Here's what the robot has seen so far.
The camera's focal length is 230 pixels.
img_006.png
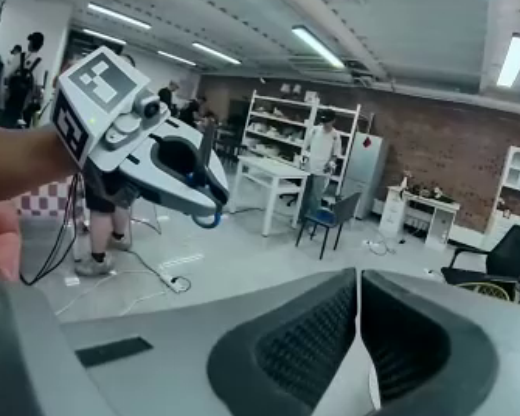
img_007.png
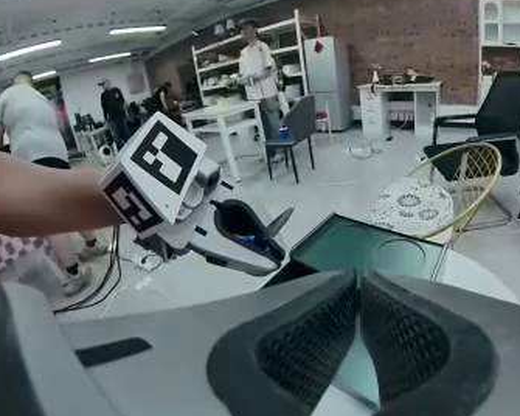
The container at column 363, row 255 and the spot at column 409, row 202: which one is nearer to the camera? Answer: the container at column 363, row 255
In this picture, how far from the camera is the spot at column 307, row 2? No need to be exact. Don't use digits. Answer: three hundred thirty-five centimetres
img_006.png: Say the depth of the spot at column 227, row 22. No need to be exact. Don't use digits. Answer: three hundred ninety centimetres
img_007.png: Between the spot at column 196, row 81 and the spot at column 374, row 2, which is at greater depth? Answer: the spot at column 196, row 81
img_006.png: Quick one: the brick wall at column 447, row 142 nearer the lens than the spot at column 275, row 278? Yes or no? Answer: no
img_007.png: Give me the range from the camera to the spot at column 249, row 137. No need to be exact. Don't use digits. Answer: four hundred sixty-three centimetres
